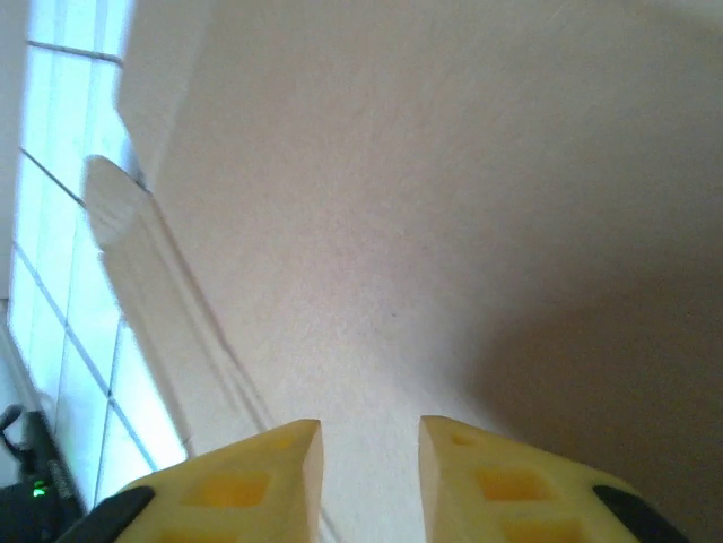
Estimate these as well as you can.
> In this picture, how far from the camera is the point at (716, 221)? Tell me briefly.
Its depth is about 7.7 centimetres.
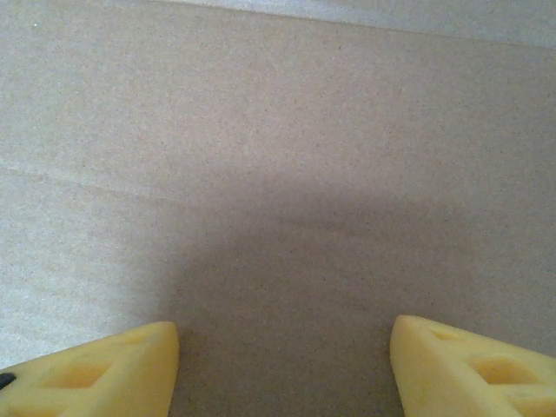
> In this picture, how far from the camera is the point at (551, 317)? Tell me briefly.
Its depth is about 9.1 centimetres.
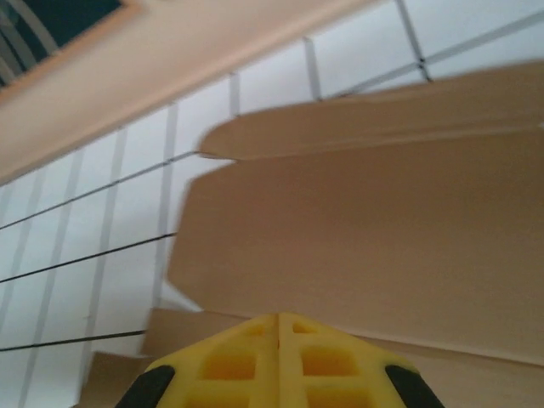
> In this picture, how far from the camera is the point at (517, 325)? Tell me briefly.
Its depth is about 20.2 centimetres.
